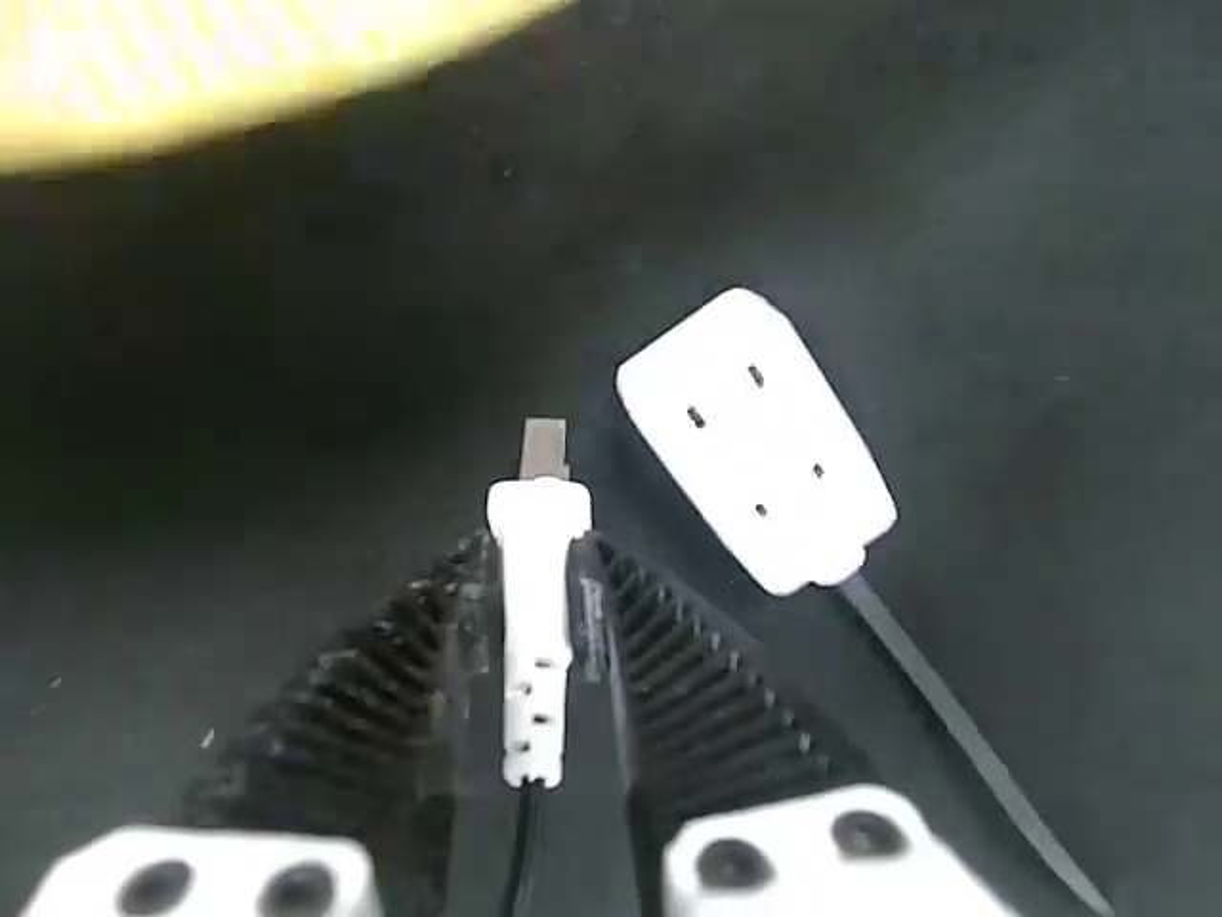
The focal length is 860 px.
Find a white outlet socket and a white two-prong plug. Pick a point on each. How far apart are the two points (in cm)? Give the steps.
White outlet socket: at (758, 440), depth ≈ 14.5 cm
White two-prong plug: at (537, 633), depth ≈ 12.5 cm
Difference across the image ≈ 4.5 cm
Depth difference = 14.5 - 12.5 = 2.0 cm
Distance = √(difference across the image² + depth difference²) = √(4.5² + 2.0²) = 4.9 cm
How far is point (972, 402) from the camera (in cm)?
16.5
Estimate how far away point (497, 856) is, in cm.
18.5
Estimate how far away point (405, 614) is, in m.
0.112
